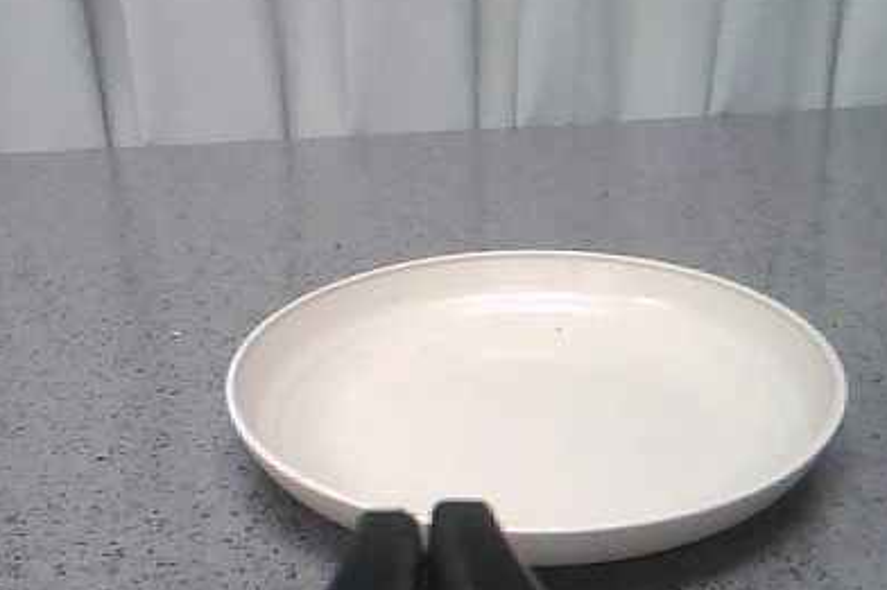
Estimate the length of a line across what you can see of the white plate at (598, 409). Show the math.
Real size ≈ 18.5 cm
Edge pixels: (227, 409), (845, 409)
Size in pixels = 845 − 227 = 618 px
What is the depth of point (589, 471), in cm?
34.7
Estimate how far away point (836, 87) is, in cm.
77.6
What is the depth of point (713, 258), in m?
0.524
